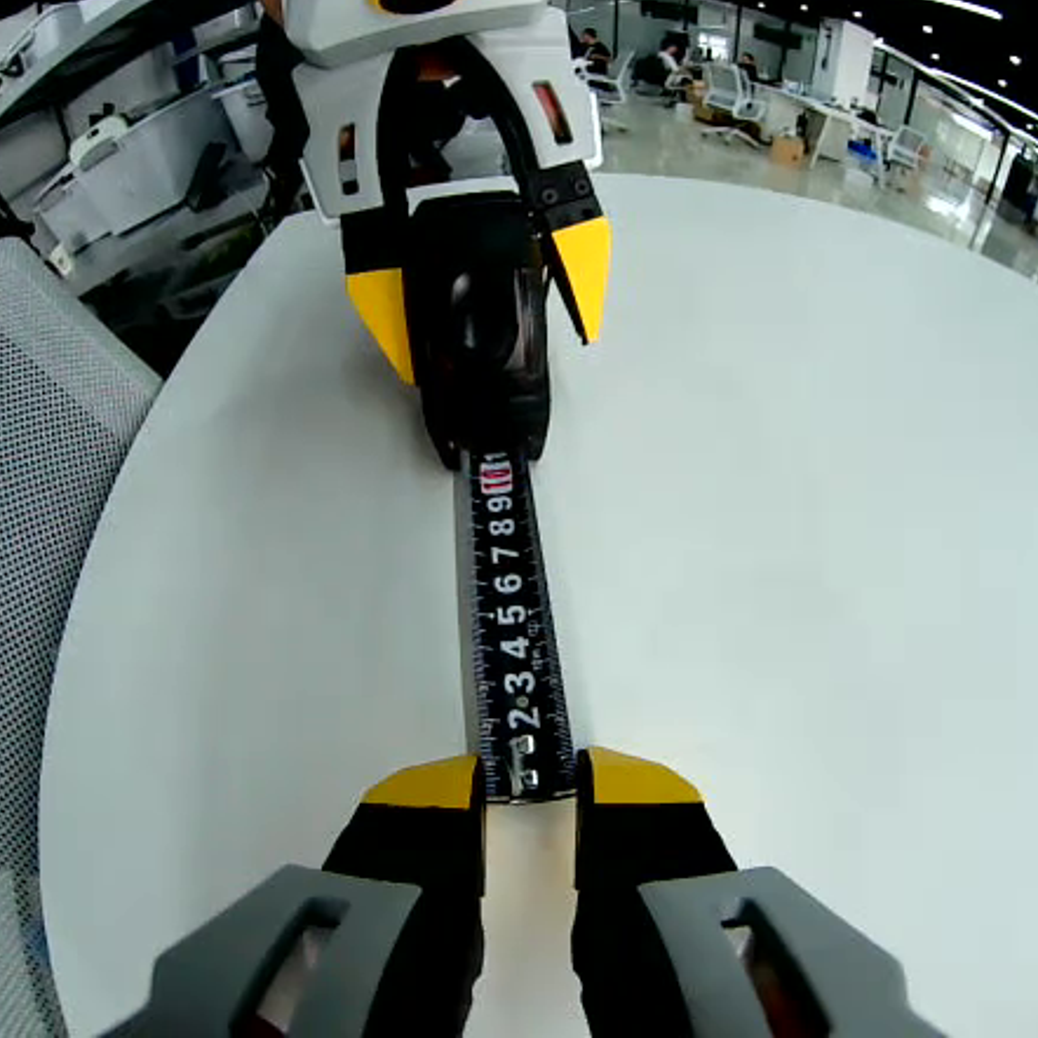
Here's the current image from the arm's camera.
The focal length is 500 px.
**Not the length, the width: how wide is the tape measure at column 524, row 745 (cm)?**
2.2 cm

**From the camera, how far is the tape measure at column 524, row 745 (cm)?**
11.0 cm

